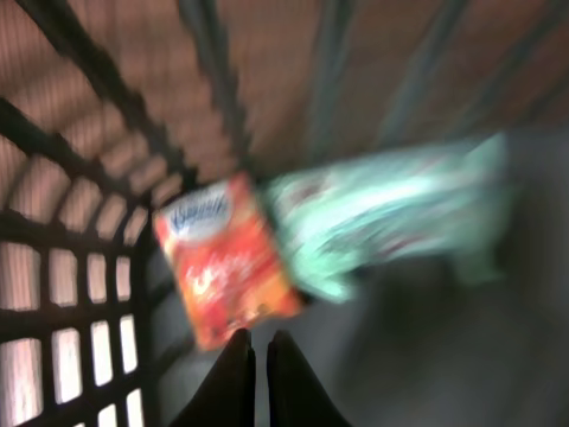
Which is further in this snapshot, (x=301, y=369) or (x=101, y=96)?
(x=101, y=96)

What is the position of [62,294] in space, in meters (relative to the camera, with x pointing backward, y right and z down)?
(-0.141, -0.085, 0.031)

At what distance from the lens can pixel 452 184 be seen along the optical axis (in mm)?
189

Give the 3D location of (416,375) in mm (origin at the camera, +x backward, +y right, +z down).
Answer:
(-205, 69, 85)

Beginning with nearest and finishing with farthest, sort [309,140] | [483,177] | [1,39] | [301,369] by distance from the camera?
[301,369] → [1,39] → [309,140] → [483,177]

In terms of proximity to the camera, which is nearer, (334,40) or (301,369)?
(301,369)

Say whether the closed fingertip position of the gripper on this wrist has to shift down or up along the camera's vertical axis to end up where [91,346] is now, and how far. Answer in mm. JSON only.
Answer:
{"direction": "down", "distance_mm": 21}

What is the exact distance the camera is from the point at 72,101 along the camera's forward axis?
11.7 centimetres

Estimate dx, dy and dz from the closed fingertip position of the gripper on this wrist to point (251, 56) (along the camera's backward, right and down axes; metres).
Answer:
(-0.026, -0.003, -0.084)

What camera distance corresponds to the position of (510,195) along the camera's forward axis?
221 millimetres

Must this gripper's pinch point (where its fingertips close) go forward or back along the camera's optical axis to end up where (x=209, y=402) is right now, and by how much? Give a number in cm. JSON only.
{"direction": "back", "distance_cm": 3.4}

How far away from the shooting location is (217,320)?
0.17 metres

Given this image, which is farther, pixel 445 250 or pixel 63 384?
pixel 445 250

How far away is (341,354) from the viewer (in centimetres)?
20.7

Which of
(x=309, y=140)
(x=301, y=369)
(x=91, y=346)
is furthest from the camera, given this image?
(x=309, y=140)

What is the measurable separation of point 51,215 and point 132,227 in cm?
5.5

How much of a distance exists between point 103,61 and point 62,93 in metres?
0.02

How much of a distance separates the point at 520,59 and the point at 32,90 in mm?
173

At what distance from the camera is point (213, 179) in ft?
0.66

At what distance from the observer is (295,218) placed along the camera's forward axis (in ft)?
0.61

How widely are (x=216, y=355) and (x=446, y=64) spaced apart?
0.17 m

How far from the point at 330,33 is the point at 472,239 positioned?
144 millimetres

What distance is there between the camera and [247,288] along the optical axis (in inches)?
6.83

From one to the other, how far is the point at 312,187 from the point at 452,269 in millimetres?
91

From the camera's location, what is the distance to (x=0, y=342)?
11.2cm

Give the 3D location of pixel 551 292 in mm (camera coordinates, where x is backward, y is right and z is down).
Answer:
(-212, 141, 42)

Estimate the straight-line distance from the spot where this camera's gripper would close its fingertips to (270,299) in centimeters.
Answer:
7.7
